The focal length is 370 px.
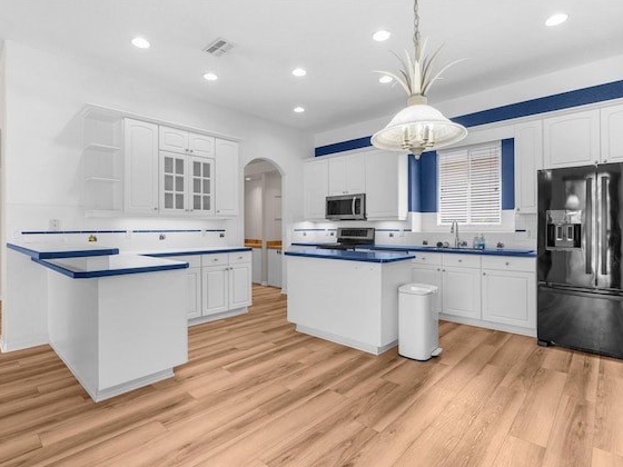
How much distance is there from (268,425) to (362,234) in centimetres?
417

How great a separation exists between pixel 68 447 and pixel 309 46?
12.3ft

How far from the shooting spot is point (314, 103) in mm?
5361

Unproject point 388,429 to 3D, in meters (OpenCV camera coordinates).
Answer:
(0.47, 1.21, 2.26)

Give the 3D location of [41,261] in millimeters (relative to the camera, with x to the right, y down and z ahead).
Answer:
(-2014, 211, 2708)

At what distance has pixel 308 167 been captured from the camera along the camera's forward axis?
6.66 meters

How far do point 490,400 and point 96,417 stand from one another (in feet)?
8.77

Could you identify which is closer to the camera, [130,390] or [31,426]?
[31,426]

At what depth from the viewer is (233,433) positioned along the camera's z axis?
7.28 feet

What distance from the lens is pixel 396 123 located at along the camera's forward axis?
2.25 metres

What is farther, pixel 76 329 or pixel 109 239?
pixel 109 239

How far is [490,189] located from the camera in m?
4.86

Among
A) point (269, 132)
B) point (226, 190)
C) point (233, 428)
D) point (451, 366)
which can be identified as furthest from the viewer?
point (269, 132)

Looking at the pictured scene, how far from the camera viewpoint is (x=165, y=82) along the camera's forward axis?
4.53 m

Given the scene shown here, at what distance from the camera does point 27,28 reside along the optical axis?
3336 millimetres

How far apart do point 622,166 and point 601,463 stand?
2.60 meters

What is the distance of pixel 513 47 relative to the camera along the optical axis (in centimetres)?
371

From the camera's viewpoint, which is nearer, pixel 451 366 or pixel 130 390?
pixel 130 390

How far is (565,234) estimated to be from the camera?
11.8 feet

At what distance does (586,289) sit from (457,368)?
1525 millimetres

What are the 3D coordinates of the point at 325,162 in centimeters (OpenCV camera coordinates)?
(24, -124, 639)

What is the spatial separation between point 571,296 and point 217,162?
14.3 feet

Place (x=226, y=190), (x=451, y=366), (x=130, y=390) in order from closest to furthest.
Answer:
(x=130, y=390) → (x=451, y=366) → (x=226, y=190)
